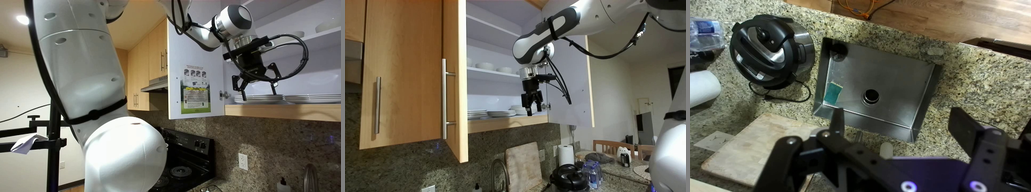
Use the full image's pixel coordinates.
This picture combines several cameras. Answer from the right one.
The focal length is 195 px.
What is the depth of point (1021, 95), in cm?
77.1
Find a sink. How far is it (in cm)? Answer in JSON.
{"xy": [892, 69], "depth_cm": 97.1}
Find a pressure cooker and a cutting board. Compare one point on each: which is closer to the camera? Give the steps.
Pressure cooker: pixel (767, 51), depth ≈ 62.2 cm
Cutting board: pixel (751, 149), depth ≈ 75.9 cm
Comparison: 62.2 < 75.9
Closer: pressure cooker
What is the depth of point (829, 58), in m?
0.974
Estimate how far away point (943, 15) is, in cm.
146.7
